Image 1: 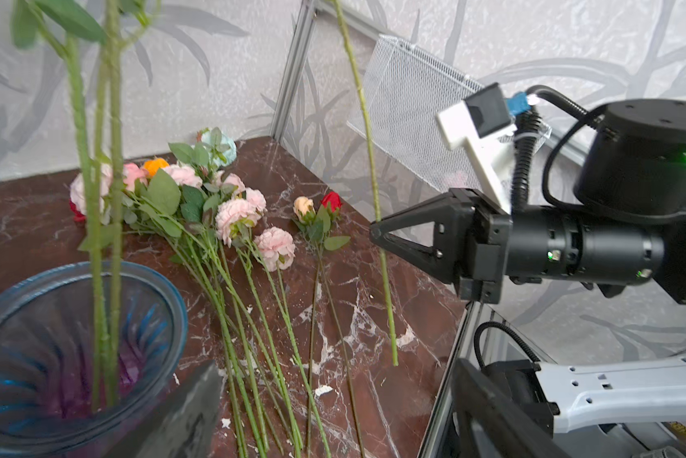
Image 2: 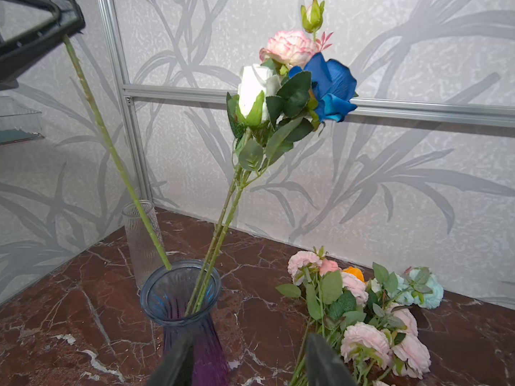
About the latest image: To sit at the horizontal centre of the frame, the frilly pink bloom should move left.
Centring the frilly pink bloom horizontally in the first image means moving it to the right.
